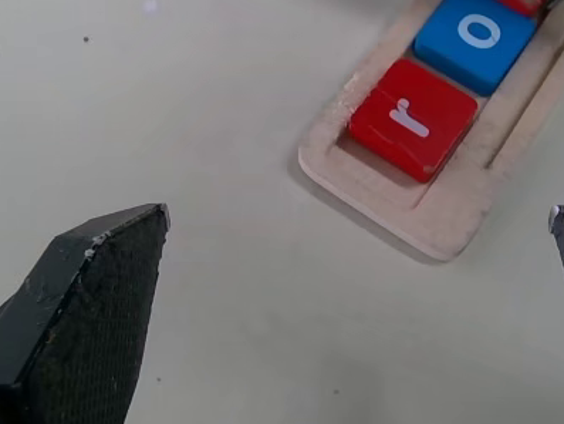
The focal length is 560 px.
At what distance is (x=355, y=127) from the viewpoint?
0.170 metres

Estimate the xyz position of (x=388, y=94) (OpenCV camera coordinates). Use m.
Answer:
(0.033, -0.037, 0.173)

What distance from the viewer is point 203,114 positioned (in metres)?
0.184

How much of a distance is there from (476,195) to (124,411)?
0.400ft

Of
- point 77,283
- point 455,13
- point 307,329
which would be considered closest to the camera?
point 77,283

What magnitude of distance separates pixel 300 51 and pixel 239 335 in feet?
0.317

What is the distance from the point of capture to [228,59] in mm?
191

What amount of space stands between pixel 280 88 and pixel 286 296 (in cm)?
7.0

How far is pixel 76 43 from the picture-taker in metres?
0.196

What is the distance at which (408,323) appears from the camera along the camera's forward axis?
15.8cm

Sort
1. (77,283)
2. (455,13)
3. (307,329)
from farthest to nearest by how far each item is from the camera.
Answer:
(455,13) → (307,329) → (77,283)

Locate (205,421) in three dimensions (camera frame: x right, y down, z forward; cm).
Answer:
(-2.0, 5.5, 15.1)

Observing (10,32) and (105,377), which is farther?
(10,32)

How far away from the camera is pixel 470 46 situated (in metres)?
0.179

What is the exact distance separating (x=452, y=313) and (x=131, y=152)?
11.0 cm

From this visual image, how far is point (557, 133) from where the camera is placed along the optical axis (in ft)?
0.578

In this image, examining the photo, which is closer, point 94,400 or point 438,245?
point 94,400

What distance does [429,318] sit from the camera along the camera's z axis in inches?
6.23

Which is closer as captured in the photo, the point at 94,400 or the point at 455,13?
the point at 94,400

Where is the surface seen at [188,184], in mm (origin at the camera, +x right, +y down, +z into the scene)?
(-29, -9, 175)

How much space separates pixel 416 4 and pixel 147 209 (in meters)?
0.139

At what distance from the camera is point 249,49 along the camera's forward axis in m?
0.192
